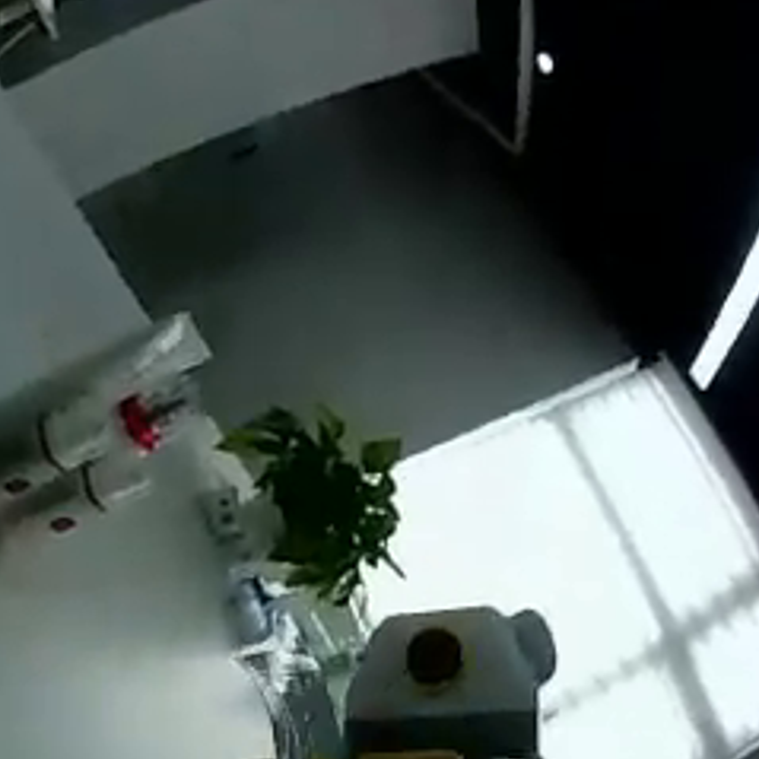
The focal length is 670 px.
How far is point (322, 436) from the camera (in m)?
1.257
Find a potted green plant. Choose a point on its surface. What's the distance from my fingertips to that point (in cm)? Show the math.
Where the fingertips would meet: at (270, 717), depth ≈ 12.4 cm
Potted green plant: at (322, 493), depth ≈ 118.4 cm
Ahead = object depth − fingertip depth = 118.4 − 12.4 = 106.0 cm
Right of the fingertips ≈ 7.0 cm
Down from the fingertips ≈ 1.2 cm
Straight-line distance = √(ahead² + right² + down²) = √(106.0² + 7.0² + 1.2²) = 106.2 cm
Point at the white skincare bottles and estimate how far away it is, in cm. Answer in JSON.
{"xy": [71, 436], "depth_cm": 37.2}
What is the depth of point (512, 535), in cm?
256.0
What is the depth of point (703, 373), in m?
2.270
